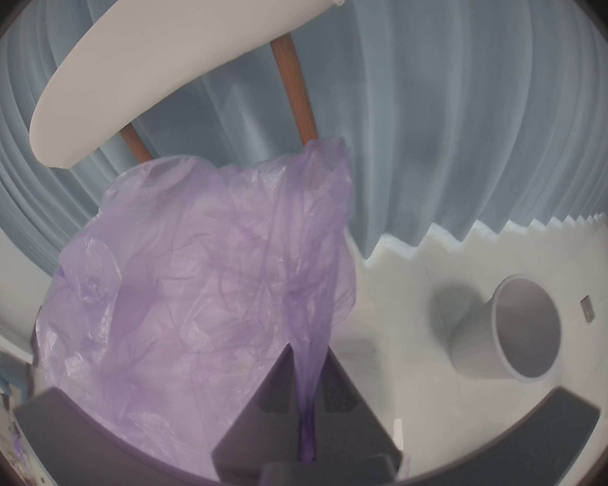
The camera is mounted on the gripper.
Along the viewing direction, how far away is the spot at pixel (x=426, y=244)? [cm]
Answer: 61.1 cm
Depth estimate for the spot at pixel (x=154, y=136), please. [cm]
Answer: 23.6 cm
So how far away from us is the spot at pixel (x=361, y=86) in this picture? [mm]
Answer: 237 mm
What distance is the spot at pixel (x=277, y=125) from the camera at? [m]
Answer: 0.285 m
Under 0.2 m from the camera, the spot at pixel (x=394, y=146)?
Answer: no
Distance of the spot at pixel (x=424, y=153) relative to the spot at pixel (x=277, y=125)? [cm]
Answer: 32.8 cm
